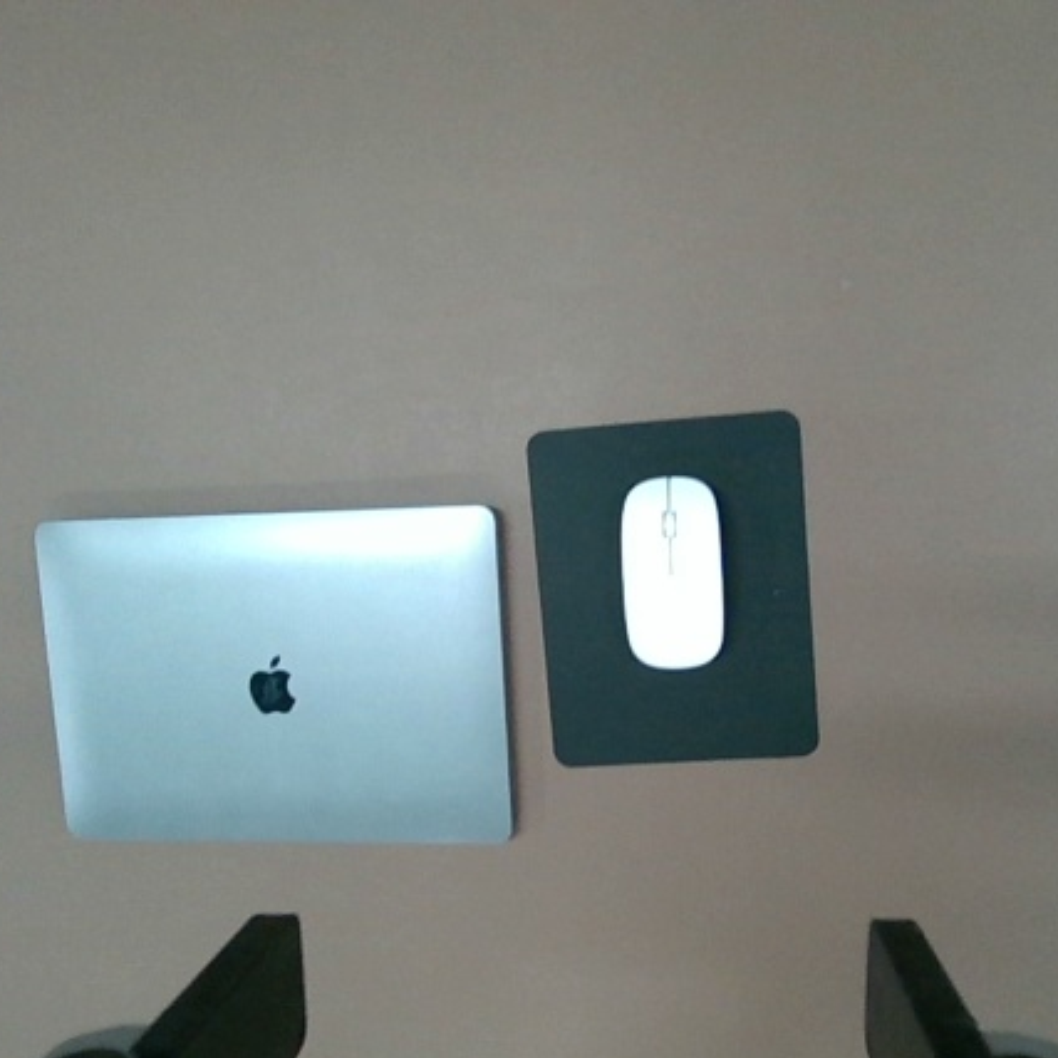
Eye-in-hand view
Q: After a horizontal mirror of the image, is the silver laptop at (271,675) found to the left or right of the white mouse at (672,571)?
A: right
Q: If the image were rotated 180 degrees in its own plane, which side of the white mouse at (672,571) would the silver laptop at (271,675) be on, right or left?
A: right
Q: Which of the silver laptop at (271,675) or the white mouse at (672,571) would a compact lightbox less easily hold for photographing?
A: the silver laptop
Q: Which of the white mouse at (672,571) or the silver laptop at (271,675) would be the wrong answer to 'which is smaller in real life?'
A: the silver laptop
